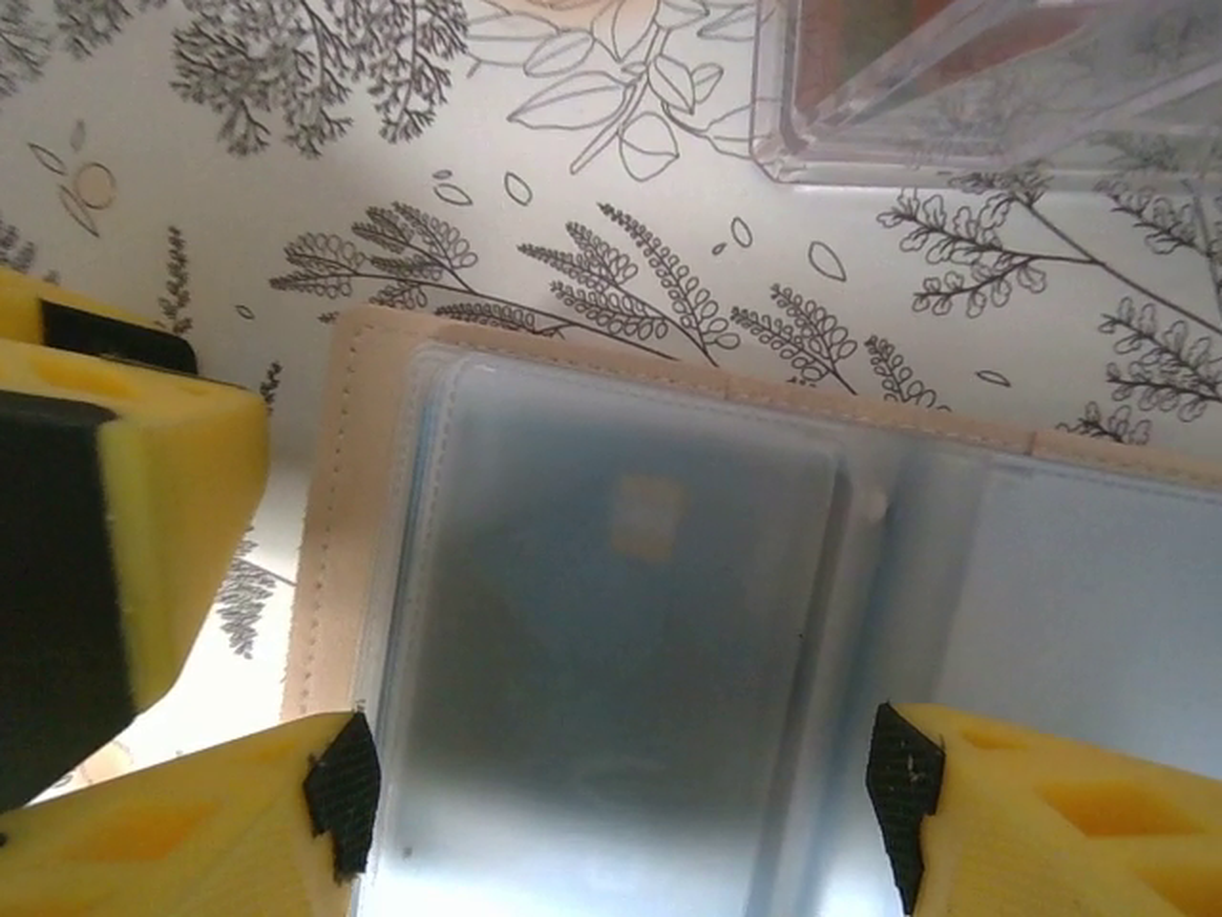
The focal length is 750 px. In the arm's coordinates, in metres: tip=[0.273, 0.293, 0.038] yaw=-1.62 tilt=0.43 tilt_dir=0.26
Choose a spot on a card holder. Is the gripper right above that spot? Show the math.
Card holder: at (631, 631)
Where the gripper would land: (636, 708)
Gap right in the image ≈ 0.000 m
Gap up in the image ≈ 0.011 m
Image right, in the arm's axes = (cos(yaw), sin(yaw)) = (cos(-1.62), sin(-1.62)) = (-0.049, -0.999)
Image up, in the arm's axes = (-sin(yaw), cos(yaw)) = (0.999, -0.049)
Move = gap right × image right + gap up × image up = 0.000 × (-0.049, -0.999) + 0.011 × (0.999, -0.049) = (0.011, -0.001) m
Target = tip + move = (0.273, 0.293) + (0.011, -0.001) = (0.284, 0.292) m
Length of the move = √(0.011² + (-0.001)²) = 0.011 m
Lined up (within 0.02 m)? 0.011 < 0.02, so yes
